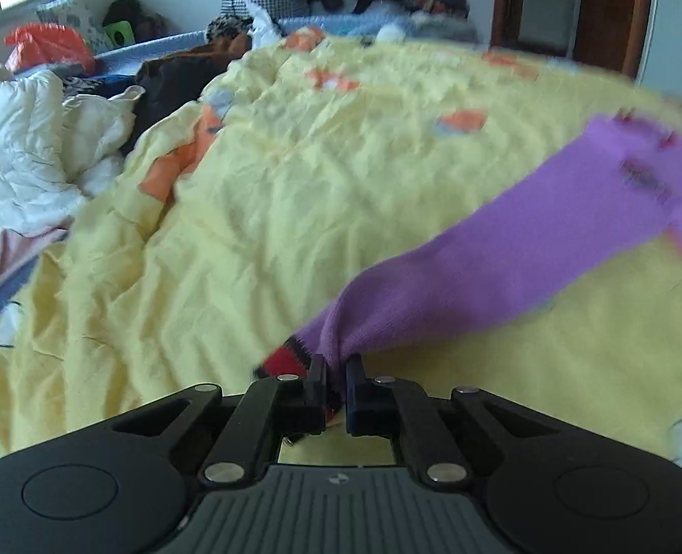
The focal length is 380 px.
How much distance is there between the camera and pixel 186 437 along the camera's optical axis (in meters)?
0.07

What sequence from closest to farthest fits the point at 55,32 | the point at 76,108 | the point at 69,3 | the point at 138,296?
1. the point at 138,296
2. the point at 76,108
3. the point at 55,32
4. the point at 69,3

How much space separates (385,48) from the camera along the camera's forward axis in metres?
0.66

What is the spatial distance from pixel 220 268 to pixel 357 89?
1.102 feet

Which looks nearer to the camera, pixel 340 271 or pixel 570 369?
pixel 570 369

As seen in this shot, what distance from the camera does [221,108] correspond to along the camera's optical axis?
40.0 cm

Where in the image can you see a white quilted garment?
(12, 152)

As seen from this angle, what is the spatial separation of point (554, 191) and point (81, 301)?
1.358ft

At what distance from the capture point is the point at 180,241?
0.886 feet

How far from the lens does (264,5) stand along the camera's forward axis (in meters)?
1.46

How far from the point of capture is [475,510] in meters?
0.05

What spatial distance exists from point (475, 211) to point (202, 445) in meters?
0.28

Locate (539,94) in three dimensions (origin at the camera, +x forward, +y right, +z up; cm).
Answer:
(51.4, 33.2, 30.2)

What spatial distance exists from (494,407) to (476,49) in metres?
0.87

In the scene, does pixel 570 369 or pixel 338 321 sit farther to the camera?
pixel 570 369

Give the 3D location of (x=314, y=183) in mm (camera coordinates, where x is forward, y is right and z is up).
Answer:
(315, -23, 80)

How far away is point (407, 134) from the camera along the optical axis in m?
0.38

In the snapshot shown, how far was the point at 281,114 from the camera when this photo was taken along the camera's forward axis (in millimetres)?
398
